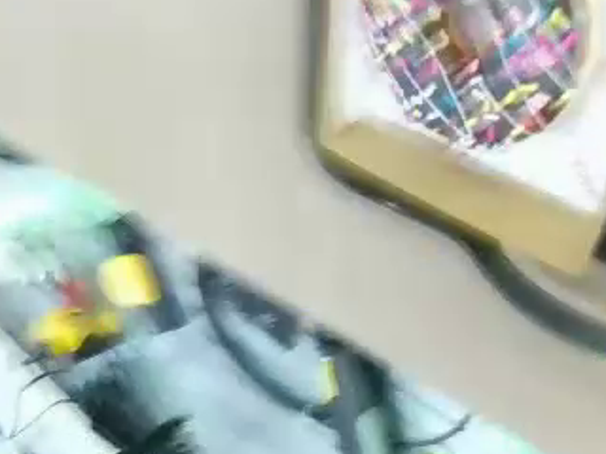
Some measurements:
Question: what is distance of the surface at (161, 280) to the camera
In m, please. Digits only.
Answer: 0.77

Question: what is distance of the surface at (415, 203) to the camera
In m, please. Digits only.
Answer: 0.28

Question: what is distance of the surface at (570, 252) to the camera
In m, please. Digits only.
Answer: 0.24

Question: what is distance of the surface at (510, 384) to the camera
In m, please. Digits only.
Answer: 0.32

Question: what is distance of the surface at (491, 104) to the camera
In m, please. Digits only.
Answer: 0.23

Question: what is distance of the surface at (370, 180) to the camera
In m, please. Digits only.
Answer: 0.29

